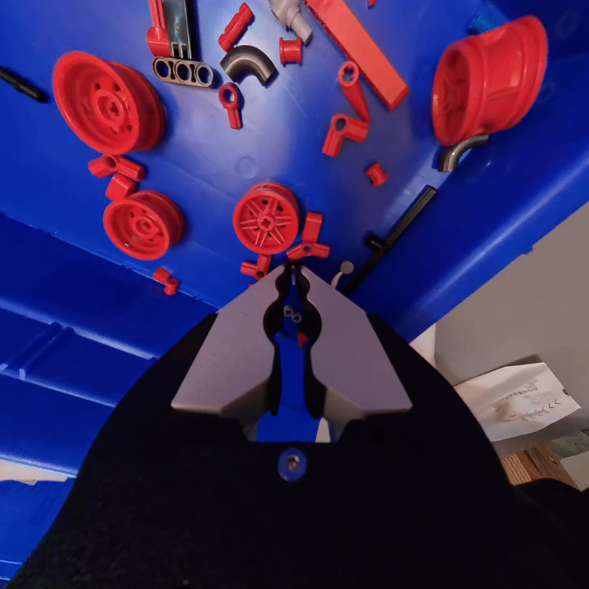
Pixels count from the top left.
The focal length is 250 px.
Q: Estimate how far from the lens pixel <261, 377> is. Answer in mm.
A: 72 mm
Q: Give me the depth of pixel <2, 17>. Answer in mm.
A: 94 mm
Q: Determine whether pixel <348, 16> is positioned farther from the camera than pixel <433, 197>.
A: nope
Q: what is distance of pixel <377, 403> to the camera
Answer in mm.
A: 66 mm
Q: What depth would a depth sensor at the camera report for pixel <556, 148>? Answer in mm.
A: 80 mm
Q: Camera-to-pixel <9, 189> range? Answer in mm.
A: 131 mm
